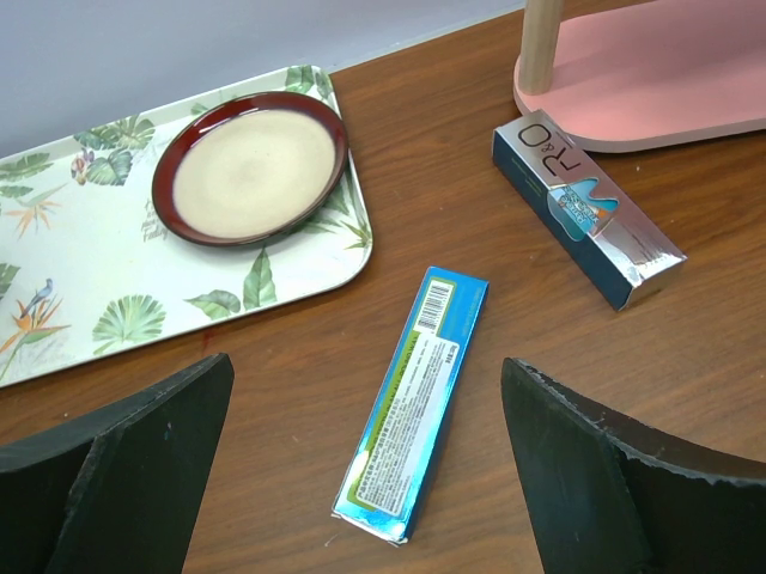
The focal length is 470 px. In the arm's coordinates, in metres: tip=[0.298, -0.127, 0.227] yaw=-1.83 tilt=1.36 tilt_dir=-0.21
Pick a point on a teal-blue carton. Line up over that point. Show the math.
Teal-blue carton: pixel (384, 490)
Where the gripper would land: (426, 461)
Gap right in the image: about -0.026 m
Gap up in the image: about -0.017 m
Image right, in the arm's axes = (cos(yaw), sin(yaw)) = (cos(-1.83), sin(-1.83)) = (-0.256, -0.967)
Image up, in the arm's axes = (-sin(yaw), cos(yaw)) = (0.967, -0.256)
Move = gap right * image right + gap up * image up = -0.026 * (-0.256, -0.967) + (-0.017) * (0.967, -0.256) = (-0.010, 0.029) m
Target = tip + move = (0.298, -0.127) + (-0.010, 0.029) = (0.288, -0.098) m
Distance to move = sqrt((-0.010)^2 + 0.029^2) = 0.031 m
Lined up to begin with (within 0.02 m)? 0.031 >= 0.02, so no
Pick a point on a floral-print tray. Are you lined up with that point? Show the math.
Floral-print tray: pixel (99, 284)
Where the gripper would land: (426, 461)
Gap right in the image: about -0.316 m
Gap up in the image: about 0.178 m
Image right, in the arm's axes = (cos(yaw), sin(yaw)) = (cos(-1.83), sin(-1.83)) = (-0.256, -0.967)
Image up, in the arm's axes = (-sin(yaw), cos(yaw)) = (0.967, -0.256)
Move = gap right * image right + gap up * image up = -0.316 * (-0.256, -0.967) + 0.178 * (0.967, -0.256) = (0.253, 0.260) m
Target = tip + move = (0.298, -0.127) + (0.253, 0.260) = (0.551, 0.133) m
Distance to move = sqrt(0.253^2 + 0.260^2) = 0.363 m
Lined up (within 0.02 m)? 0.363 >= 0.02, so no
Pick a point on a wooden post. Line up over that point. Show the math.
Wooden post: pixel (533, 48)
Where the gripper would land: (426, 461)
Gap right in the image: about 0.112 m
Gap up in the image: about 0.329 m
Image right, in the arm's axes = (cos(yaw), sin(yaw)) = (cos(-1.83), sin(-1.83)) = (-0.256, -0.967)
Image up, in the arm's axes = (-sin(yaw), cos(yaw)) = (0.967, -0.256)
Move = gap right * image right + gap up * image up = 0.112 * (-0.256, -0.967) + 0.329 * (0.967, -0.256) = (0.289, -0.193) m
Target = tip + move = (0.298, -0.127) + (0.289, -0.193) = (0.587, -0.320) m
Distance to move = sqrt(0.289^2 + (-0.193)^2) = 0.348 m
Lined up to begin with (within 0.02 m)? 0.348 >= 0.02, so no
